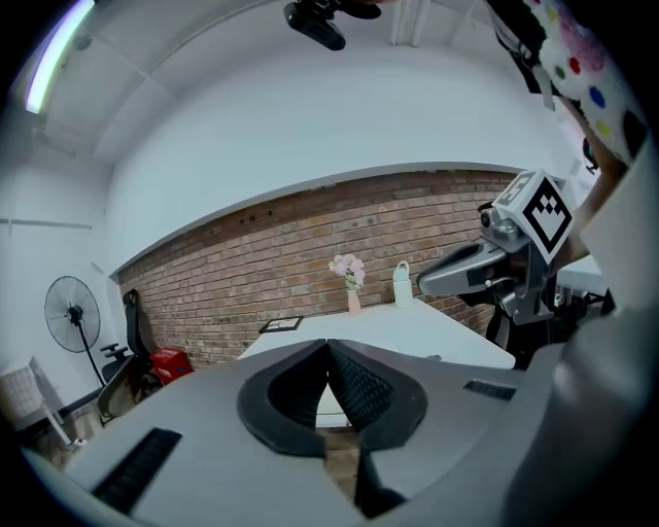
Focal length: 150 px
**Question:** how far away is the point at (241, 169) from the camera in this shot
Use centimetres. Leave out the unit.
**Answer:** 71.6

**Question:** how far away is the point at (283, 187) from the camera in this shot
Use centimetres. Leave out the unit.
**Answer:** 71.1

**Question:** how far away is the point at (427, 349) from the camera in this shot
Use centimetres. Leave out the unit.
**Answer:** 36.4

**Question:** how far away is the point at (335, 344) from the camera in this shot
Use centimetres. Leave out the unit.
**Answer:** 10.4

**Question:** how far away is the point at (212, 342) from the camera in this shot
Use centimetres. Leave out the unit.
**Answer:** 95.0

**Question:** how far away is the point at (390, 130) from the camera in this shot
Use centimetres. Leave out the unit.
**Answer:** 63.8

